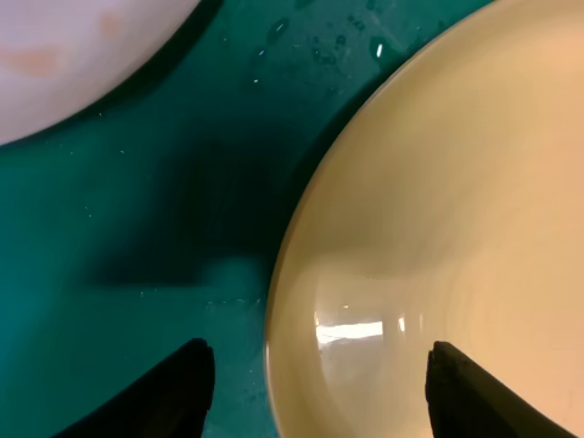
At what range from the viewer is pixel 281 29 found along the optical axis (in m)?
0.097

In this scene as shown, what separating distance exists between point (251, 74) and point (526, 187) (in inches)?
3.30

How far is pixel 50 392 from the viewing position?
0.394 ft

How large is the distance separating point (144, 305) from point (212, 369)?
0.030m

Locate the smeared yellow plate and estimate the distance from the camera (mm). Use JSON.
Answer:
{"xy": [514, 219], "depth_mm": 113}

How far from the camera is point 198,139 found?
10.3cm

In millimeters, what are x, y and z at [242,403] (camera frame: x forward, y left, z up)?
(123, 15, -57)

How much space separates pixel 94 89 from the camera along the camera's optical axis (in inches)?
3.69

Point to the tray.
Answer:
(111, 243)

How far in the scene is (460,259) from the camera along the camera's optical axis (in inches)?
4.48

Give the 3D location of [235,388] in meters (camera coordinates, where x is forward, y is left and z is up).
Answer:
(0.121, 0.017, -0.052)

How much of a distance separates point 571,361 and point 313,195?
10.8 centimetres

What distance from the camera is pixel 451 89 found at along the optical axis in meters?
0.102

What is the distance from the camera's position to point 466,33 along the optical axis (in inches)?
3.87

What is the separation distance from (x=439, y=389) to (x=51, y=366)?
0.352 feet

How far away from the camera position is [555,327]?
124mm
